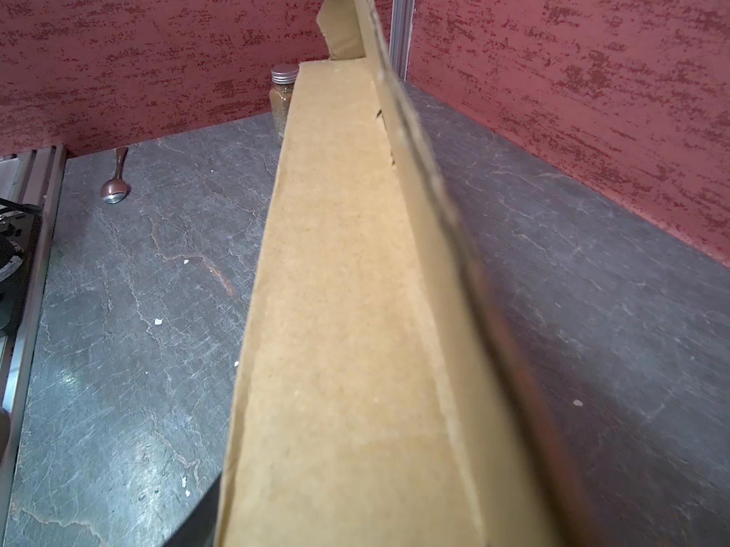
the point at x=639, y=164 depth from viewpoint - 44.1 centimeters
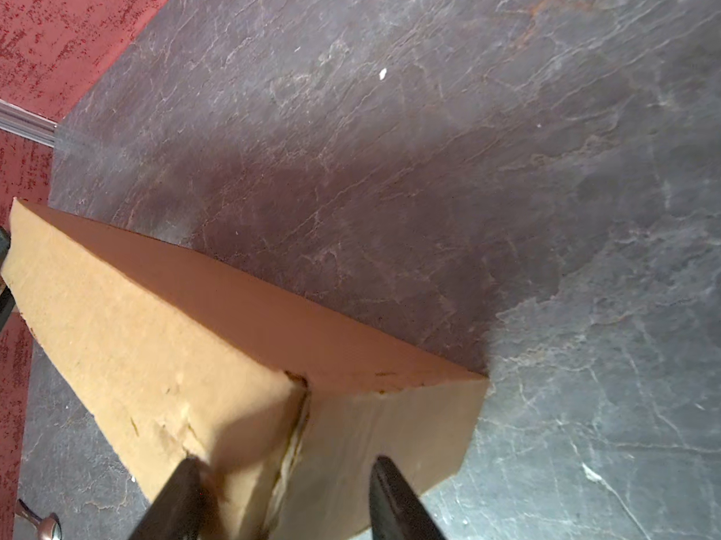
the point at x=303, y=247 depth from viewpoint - 29.8 centimeters
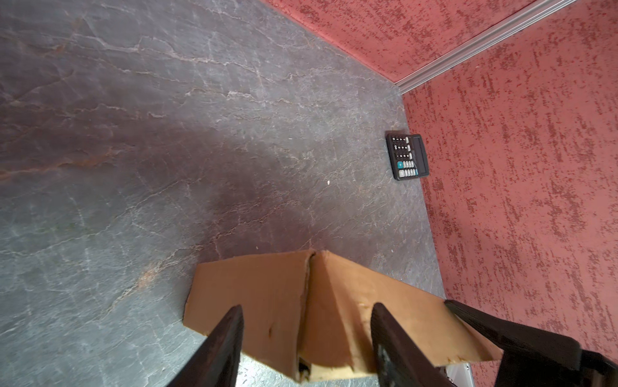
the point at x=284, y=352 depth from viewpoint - 9.8 centimeters
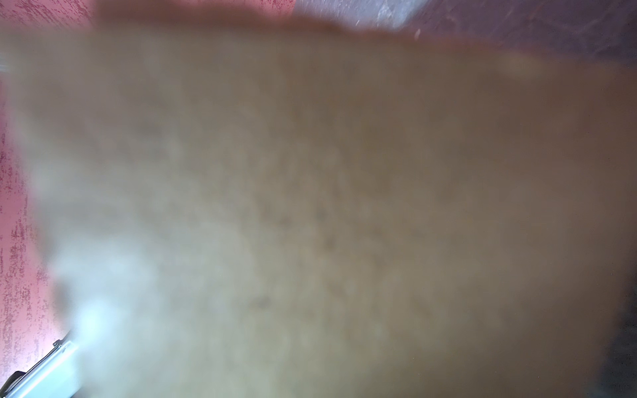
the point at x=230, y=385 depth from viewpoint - 5.4 centimeters
